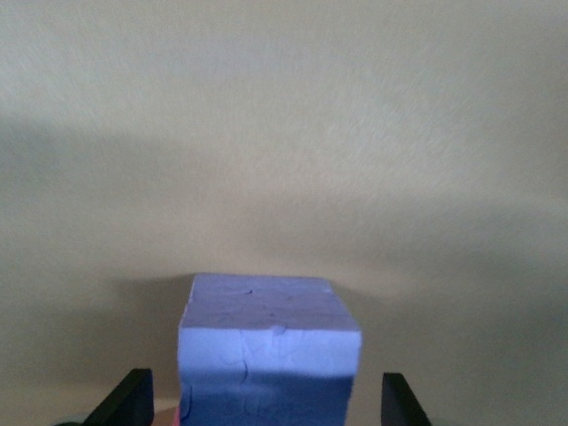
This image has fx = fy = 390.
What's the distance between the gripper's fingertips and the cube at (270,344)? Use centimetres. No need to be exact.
5 centimetres.
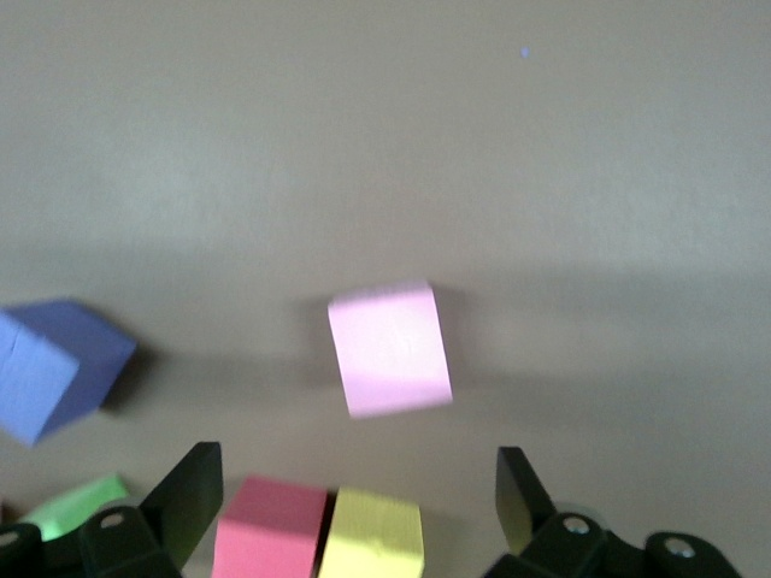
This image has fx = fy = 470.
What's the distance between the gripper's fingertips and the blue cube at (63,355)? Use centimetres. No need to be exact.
20 centimetres.
